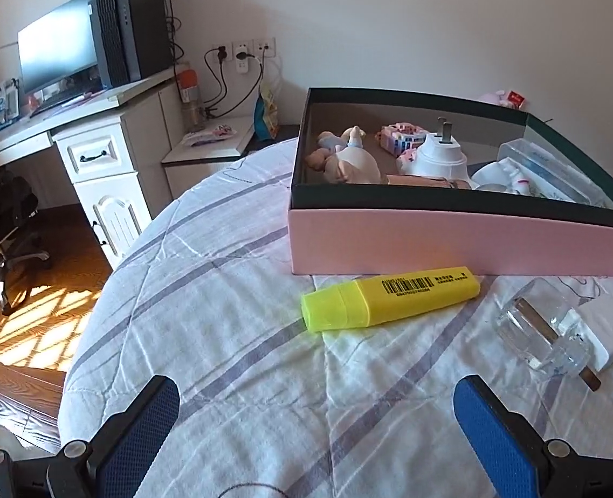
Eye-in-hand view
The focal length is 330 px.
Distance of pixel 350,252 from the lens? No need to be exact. From where the picture was taken, pixel 350,252 is about 18 cm away.
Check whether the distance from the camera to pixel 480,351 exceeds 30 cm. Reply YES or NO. NO.
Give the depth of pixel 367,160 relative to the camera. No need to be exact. From where the picture was taken, pixel 367,160 is about 21 cm away.
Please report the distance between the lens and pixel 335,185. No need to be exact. By my estimate, pixel 335,185 is 16 cm from the camera.
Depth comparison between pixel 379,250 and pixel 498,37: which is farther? Between pixel 498,37 and pixel 379,250, the one that lies farther from the camera is pixel 498,37.
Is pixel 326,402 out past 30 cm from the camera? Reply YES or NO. NO.
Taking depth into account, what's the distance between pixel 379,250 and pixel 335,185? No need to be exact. As the crow flies, pixel 379,250 to pixel 335,185 is 5 cm.
